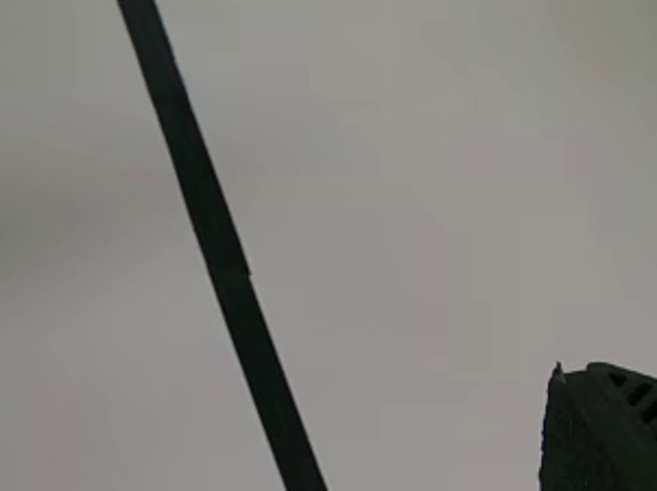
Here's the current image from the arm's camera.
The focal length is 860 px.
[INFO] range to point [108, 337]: 0.394 m
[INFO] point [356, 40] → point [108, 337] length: 0.204 m
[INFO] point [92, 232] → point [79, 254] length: 0.013 m
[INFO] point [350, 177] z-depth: 0.439 m
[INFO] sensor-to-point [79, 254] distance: 0.406 m
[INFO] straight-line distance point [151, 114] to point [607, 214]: 0.239 m
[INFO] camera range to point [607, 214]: 0.450 m
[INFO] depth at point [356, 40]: 0.468 m
